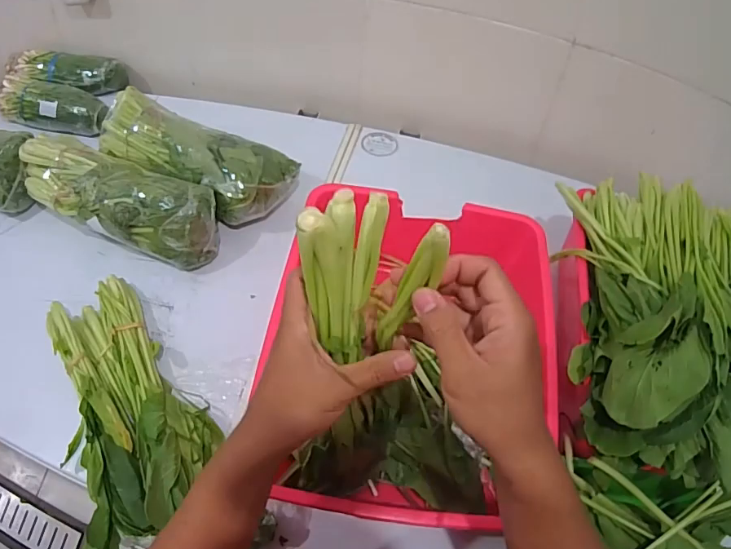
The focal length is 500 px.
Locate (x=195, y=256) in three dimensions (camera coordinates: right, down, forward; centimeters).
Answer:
(-27.0, -2.9, 77.1)

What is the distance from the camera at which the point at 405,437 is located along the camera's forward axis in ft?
1.946

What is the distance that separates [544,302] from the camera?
631 mm

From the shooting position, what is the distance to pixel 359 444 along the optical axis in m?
0.459

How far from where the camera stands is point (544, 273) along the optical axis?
25.72 inches

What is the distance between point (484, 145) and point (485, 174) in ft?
0.327

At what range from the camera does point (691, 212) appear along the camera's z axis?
64.6 centimetres

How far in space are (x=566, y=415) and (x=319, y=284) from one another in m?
0.459

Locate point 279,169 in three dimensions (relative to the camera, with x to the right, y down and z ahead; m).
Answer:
(-0.141, -0.174, 0.814)

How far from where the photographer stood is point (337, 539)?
0.588m

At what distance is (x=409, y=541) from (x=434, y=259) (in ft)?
1.467

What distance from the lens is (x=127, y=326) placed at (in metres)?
0.698

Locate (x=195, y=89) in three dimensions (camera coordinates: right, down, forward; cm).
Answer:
(-42.0, -46.4, 114.9)

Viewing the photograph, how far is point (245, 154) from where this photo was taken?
2.623 feet

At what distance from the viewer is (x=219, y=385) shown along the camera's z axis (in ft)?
2.238

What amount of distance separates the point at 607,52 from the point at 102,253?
1.038 metres
